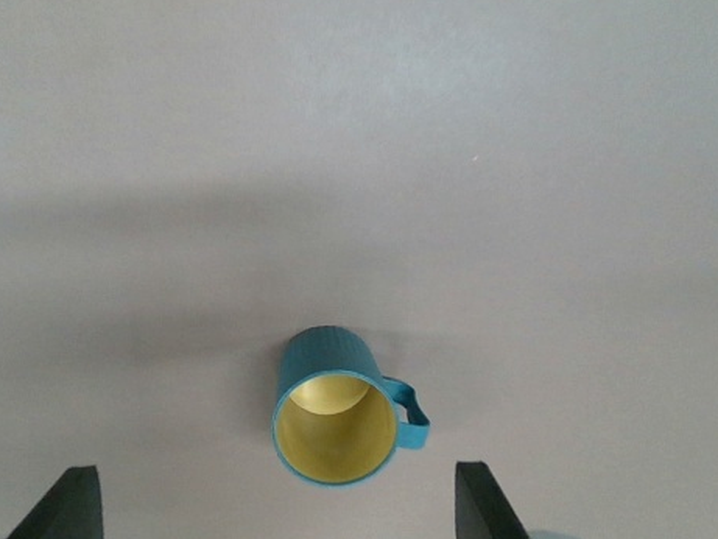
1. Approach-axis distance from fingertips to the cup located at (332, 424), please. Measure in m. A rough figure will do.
0.28
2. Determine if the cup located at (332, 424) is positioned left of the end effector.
nope
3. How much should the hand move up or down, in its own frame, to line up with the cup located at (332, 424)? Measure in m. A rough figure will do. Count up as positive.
-0.10
